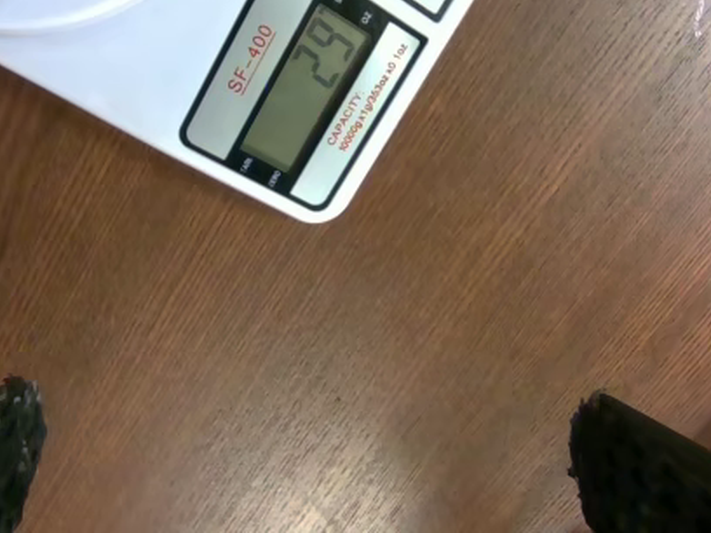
axial distance tip to the display located at [330, 46]	4 in
